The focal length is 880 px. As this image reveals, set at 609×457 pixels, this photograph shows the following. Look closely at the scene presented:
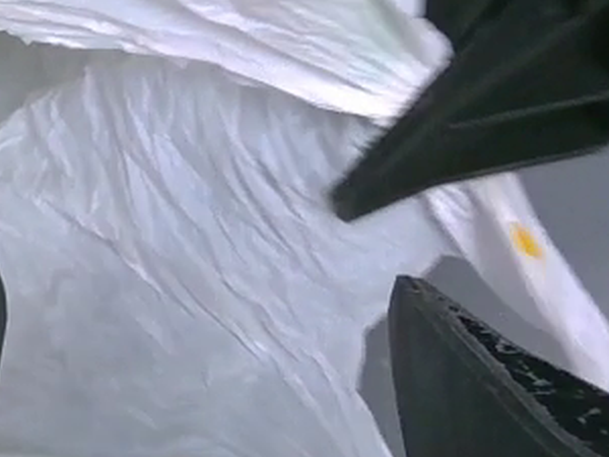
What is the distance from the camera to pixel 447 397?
0.110 metres

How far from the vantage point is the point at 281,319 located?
26.4cm

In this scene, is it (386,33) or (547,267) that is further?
(547,267)

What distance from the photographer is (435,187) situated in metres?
0.242

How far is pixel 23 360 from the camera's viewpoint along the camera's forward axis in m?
0.259

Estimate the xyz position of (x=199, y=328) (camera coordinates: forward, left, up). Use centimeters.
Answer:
(26.7, 3.2, -3.0)

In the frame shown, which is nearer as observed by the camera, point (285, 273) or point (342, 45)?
point (342, 45)

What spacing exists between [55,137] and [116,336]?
0.065m

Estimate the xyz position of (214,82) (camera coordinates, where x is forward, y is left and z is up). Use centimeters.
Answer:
(24.9, 2.6, 4.2)

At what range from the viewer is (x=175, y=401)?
0.868ft

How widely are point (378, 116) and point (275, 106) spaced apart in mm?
34

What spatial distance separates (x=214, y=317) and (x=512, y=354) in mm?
166

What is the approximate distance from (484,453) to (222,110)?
171mm

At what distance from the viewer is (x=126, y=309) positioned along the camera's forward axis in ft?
0.879

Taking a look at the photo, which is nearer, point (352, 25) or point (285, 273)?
point (352, 25)

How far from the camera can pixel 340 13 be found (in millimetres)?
195

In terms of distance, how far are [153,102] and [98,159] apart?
32mm

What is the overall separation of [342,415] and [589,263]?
0.423m

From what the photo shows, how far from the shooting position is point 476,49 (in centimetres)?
21.1

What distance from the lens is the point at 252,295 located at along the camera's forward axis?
263mm

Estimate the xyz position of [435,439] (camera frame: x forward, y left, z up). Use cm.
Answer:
(11.6, -1.7, -2.7)
